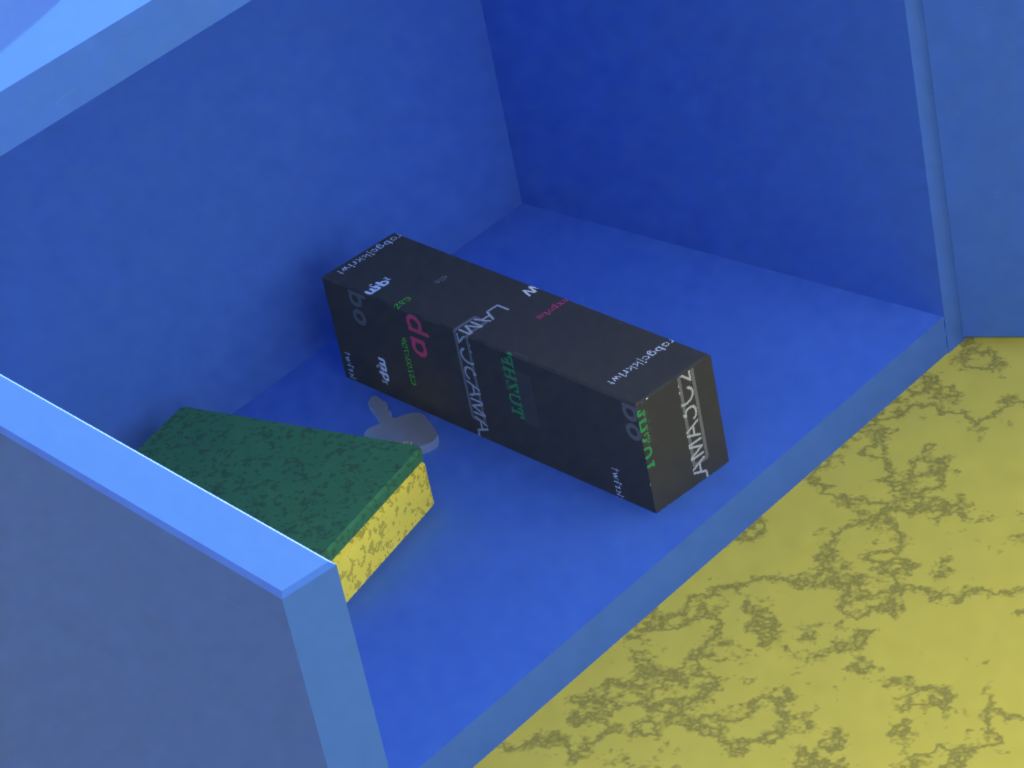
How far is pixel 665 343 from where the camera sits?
1.156 meters

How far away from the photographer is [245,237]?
1.244 metres

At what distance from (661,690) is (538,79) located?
326 mm

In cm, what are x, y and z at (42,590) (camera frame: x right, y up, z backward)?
(-10.8, -4.7, -72.8)

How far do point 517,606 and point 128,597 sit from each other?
0.438 metres

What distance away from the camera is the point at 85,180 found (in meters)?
1.175

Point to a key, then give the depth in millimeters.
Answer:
(402, 427), 1224 millimeters

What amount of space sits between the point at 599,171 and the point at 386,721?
327 mm

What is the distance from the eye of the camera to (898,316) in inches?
48.58

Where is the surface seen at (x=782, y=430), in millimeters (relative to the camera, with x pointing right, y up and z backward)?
(101, -17, -1182)

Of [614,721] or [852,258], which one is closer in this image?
[614,721]

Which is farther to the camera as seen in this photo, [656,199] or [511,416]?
[656,199]

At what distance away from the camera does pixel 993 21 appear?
1159mm

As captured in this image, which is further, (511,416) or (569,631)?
(511,416)

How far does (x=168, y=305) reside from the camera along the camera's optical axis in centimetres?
122.2

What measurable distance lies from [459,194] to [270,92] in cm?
12.6

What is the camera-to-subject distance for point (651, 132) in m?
1.286

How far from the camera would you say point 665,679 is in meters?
1.095
